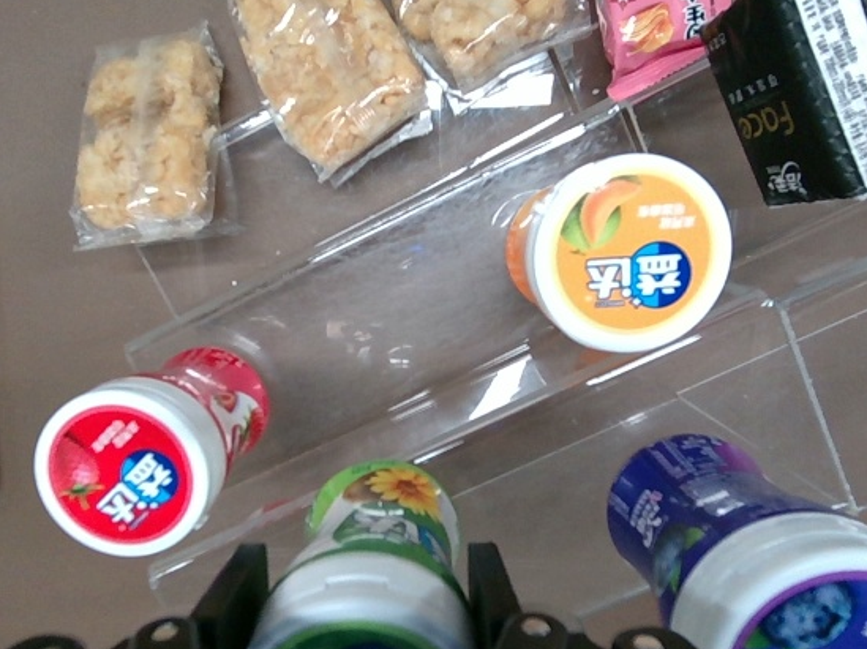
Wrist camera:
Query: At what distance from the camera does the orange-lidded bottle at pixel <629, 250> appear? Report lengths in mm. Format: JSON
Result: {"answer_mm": 164}
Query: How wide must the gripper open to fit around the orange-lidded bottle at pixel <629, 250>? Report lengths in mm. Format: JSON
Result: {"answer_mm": 55}
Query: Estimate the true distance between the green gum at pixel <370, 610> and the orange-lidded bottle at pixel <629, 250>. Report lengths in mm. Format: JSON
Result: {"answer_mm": 113}
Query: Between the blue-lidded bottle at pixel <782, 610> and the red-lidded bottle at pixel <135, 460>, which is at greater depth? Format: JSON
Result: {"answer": "red-lidded bottle"}
